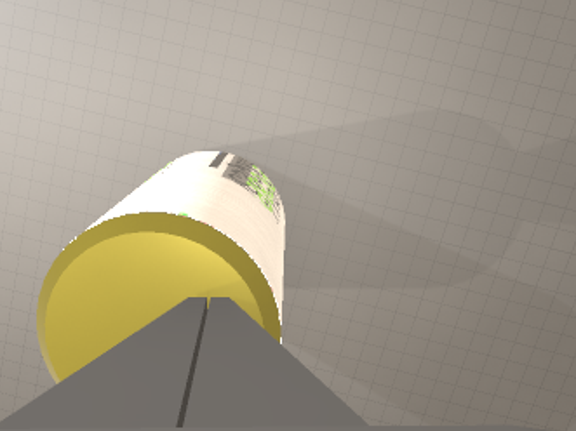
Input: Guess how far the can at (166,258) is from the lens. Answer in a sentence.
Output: I'd estimate 5.8 inches.
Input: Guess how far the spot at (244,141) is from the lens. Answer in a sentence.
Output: I'd estimate 10.3 inches.
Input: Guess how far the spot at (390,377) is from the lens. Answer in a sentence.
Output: I'd estimate 11.4 inches.
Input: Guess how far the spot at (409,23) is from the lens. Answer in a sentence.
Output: I'd estimate 9.8 inches.
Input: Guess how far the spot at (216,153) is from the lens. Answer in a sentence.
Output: I'd estimate 9.9 inches.
